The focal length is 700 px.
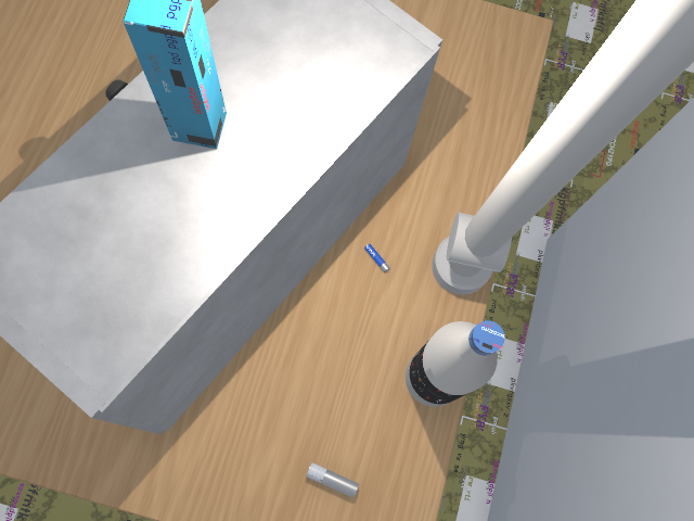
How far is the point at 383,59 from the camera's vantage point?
28.61 inches

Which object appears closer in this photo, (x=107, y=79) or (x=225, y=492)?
(x=225, y=492)

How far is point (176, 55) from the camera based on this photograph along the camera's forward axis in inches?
21.13

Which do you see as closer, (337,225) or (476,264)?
(476,264)

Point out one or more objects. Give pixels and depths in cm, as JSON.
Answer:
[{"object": "battery", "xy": [333, 480], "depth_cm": 87.1}, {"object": "box", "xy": [179, 67], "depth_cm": 55.3}, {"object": "bottle", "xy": [454, 361], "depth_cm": 71.2}]

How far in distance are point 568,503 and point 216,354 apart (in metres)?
0.745

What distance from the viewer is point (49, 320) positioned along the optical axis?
2.077 ft

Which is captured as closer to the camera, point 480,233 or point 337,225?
point 480,233

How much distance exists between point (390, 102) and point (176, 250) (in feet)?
0.857

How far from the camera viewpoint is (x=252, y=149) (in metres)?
0.690

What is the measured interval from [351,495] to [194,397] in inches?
9.14

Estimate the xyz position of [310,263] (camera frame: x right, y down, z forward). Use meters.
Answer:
(-0.048, 0.004, 0.933)

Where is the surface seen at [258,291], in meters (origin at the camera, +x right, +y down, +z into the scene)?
(-0.099, 0.035, 0.794)

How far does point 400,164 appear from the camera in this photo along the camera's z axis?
0.993m

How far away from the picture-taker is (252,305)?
0.815 m

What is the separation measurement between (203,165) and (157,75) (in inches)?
4.99

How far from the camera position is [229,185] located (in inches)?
26.71

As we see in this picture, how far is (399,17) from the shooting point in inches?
29.19
